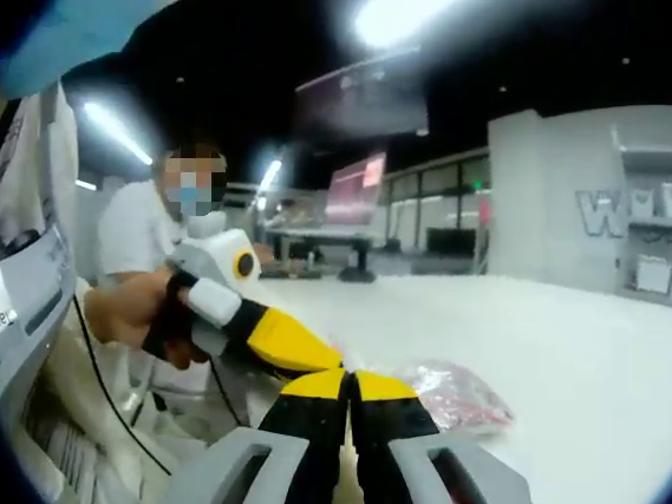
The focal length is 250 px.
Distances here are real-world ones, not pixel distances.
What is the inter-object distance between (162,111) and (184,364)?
4.051m

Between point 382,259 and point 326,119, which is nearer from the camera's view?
point 326,119

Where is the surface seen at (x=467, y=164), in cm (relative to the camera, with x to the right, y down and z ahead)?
(218.9, -148.0, 361.5)

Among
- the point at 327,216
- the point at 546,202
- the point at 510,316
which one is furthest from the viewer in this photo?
the point at 546,202

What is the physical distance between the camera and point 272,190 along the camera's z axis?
5.207 metres

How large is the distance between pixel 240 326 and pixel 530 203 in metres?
3.153

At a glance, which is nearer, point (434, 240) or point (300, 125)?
point (300, 125)

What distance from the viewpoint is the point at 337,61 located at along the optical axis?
216.0cm

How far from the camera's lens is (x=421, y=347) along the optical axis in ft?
0.795

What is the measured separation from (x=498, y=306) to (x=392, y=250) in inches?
93.75

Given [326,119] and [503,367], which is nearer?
[503,367]

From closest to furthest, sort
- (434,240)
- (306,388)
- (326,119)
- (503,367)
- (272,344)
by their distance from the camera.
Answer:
1. (306,388)
2. (272,344)
3. (503,367)
4. (326,119)
5. (434,240)

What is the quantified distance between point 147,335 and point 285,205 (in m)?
5.103

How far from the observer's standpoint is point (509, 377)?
6.41 inches

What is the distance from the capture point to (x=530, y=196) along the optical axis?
7.235 ft

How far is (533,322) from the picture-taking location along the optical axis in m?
0.309

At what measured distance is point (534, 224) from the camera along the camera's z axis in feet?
7.144

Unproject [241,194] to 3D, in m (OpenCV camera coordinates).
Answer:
(-2.047, -1.256, 5.062)

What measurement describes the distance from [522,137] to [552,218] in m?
1.077

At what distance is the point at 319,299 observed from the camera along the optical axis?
435 millimetres

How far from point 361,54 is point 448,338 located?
2790 mm

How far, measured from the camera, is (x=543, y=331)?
0.867 ft

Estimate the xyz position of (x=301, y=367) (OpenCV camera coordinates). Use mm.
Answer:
(-18, 60, 119)
